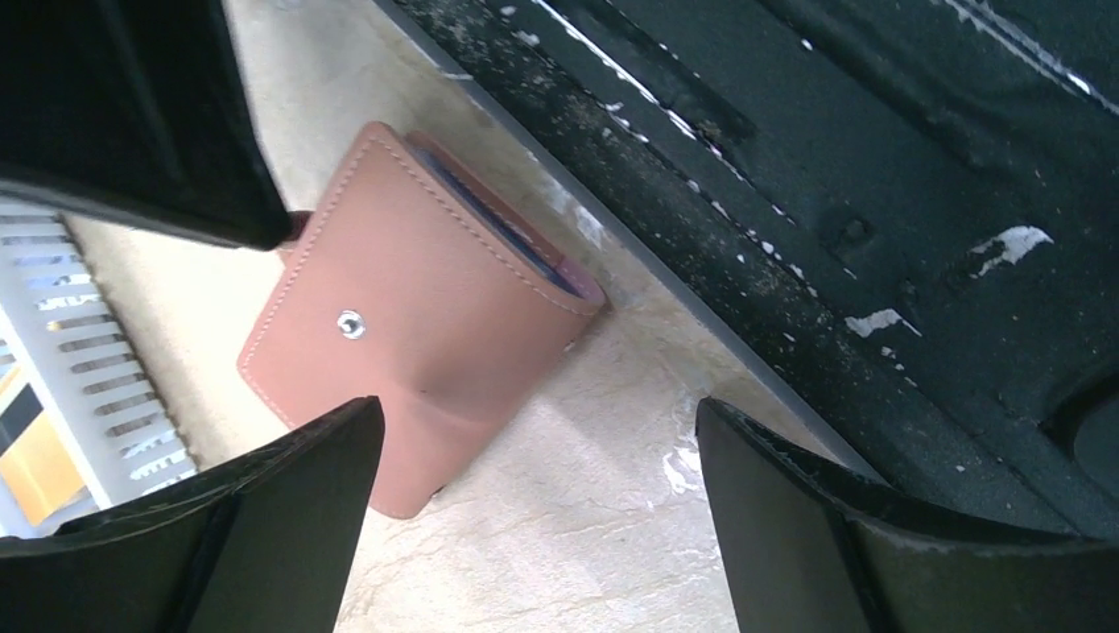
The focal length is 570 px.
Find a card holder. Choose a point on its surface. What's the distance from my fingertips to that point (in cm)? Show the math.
Where the fingertips would meet: pixel (537, 414), depth ≈ 14.8 cm
Card holder: pixel (417, 317), depth ≈ 15.2 cm
Ahead = object depth − fingertip depth = 15.2 − 14.8 = 0.4 cm
Right of the fingertips ≈ -3.2 cm
Down from the fingertips ≈ -2.5 cm
Straight-line distance = √(ahead² + right² + down²) = √(0.4² + (-3.2)² + (-2.5)²) = 4.1 cm
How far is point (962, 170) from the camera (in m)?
0.117
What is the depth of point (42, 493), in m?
0.248
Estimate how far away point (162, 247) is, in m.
0.227
